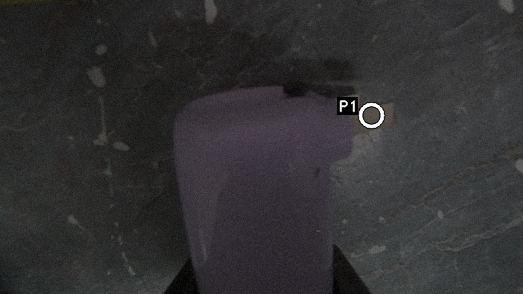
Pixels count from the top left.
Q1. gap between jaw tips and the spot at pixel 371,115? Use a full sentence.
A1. The gap between the jaw tips and the spot at pixel 371,115 is about 0.062 meters.

